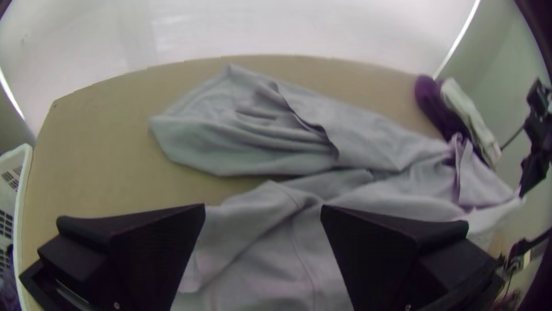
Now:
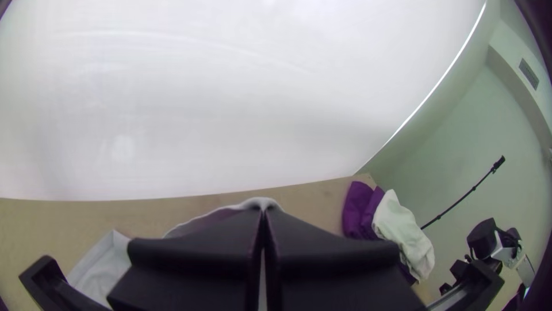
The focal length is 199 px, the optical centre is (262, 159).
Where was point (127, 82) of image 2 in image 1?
out of view
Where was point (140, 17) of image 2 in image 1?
out of view
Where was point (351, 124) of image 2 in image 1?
[408, 31]
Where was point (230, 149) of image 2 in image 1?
[315, 38]
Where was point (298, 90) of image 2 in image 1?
out of view
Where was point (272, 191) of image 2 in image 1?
[354, 67]
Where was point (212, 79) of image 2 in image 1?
out of view
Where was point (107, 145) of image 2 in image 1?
[211, 33]
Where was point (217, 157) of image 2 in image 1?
[305, 45]
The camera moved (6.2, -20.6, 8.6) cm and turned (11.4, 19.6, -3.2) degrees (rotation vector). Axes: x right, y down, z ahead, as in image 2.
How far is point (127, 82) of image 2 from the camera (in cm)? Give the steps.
In image 1: out of view, so can't triangulate
Depth by eye ≈ 24.0 cm
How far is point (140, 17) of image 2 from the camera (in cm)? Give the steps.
In image 1: out of view, so can't triangulate
Depth by eye ≈ 17.7 cm
